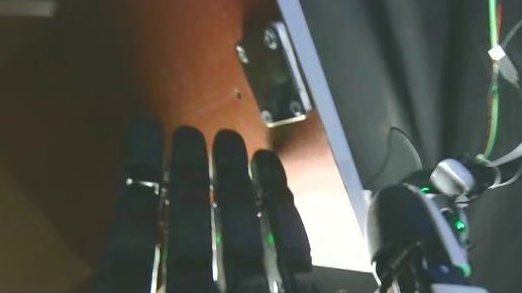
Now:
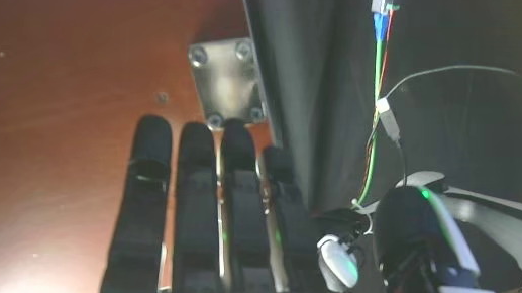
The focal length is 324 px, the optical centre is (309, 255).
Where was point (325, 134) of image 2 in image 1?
[449, 111]
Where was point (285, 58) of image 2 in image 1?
[405, 45]
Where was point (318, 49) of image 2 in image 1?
[436, 30]
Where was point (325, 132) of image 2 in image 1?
[449, 109]
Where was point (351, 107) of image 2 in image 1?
[475, 80]
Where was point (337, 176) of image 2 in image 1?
[464, 151]
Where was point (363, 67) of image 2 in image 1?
[485, 38]
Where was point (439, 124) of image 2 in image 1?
out of view
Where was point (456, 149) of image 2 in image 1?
out of view
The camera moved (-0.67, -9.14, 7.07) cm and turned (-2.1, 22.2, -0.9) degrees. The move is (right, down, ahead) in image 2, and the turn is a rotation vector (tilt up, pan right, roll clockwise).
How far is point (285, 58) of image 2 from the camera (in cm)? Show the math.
Match in image 1: (405, 45)
Lens distortion: too large to triangulate
Estimated depth ≈ 64.0 cm
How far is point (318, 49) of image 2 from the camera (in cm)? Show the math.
Match in image 1: (436, 30)
Lens distortion: too large to triangulate
Estimated depth ≈ 64.7 cm
